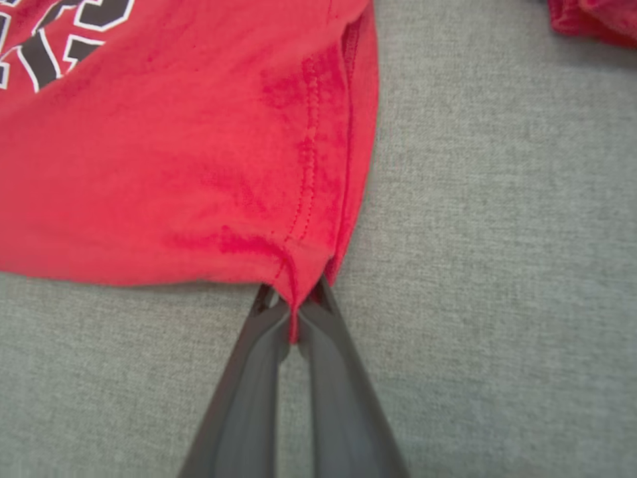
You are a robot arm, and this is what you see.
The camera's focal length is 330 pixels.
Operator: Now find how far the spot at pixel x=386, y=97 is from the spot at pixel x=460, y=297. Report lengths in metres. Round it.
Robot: roughly 0.08 m
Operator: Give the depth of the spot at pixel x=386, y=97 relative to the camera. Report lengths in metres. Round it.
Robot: roughly 0.13 m
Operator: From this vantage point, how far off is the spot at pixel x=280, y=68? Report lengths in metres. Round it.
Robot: roughly 0.13 m
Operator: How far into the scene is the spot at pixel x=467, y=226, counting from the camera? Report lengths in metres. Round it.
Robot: roughly 0.11 m
